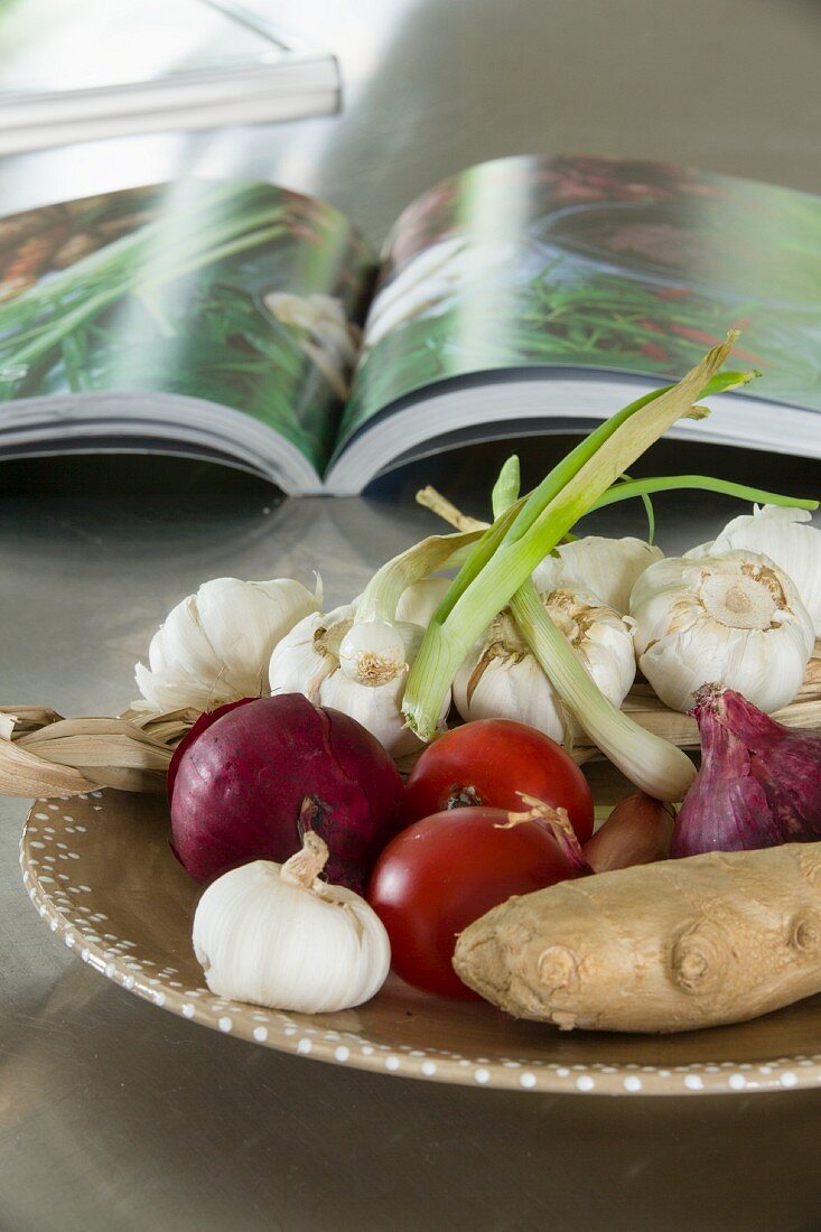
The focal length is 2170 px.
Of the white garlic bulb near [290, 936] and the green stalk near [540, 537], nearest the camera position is the white garlic bulb.
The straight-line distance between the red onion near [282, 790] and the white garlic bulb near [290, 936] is 6.7 cm.
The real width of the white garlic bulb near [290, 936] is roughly 5.1 cm.
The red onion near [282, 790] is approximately 6.7 cm in width.
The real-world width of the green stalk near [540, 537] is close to 1.8 cm.
